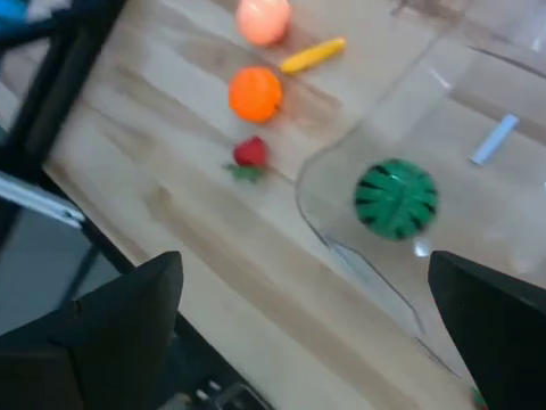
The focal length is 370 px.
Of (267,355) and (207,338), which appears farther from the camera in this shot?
(207,338)

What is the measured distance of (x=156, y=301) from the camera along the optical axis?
86 mm

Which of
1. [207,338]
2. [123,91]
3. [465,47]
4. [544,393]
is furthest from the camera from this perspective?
[123,91]

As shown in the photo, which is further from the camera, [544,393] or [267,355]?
[267,355]

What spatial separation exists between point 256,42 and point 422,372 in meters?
0.331

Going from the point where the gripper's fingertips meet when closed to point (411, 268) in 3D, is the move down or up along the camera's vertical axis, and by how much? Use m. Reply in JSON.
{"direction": "down", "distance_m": 0.035}

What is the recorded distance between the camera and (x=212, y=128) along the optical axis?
1.325 feet

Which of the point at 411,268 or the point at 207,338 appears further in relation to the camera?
the point at 207,338

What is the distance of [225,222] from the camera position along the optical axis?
0.387 meters

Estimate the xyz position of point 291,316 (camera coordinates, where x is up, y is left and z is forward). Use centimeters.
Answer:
(-10.4, -1.8, 34.8)

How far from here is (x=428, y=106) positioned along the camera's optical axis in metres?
0.310

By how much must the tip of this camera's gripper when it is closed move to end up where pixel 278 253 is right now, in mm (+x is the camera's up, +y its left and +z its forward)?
(-29, 8, 250)

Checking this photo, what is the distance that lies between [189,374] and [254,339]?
83 millimetres

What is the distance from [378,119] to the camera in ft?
1.072

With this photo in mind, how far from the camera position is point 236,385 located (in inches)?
13.59

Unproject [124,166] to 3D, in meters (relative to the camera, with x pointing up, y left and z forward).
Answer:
(0.047, 0.182, 0.457)

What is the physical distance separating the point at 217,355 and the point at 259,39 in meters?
0.315

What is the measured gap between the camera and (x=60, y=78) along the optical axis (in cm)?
50.1

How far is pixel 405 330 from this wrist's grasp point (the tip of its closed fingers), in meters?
0.235

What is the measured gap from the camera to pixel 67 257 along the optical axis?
49.0 centimetres

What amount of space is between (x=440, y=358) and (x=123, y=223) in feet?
1.202

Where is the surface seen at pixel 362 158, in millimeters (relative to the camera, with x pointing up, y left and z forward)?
(41, -80, 331)

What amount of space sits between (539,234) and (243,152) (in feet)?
0.828

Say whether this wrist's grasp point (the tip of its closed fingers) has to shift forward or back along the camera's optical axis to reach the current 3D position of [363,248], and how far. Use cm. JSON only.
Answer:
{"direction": "forward", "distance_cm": 21.6}

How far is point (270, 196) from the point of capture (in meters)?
0.368

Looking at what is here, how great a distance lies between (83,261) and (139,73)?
0.247m

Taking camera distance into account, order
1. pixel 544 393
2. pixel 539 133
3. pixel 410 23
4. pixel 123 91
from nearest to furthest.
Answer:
pixel 544 393, pixel 539 133, pixel 410 23, pixel 123 91
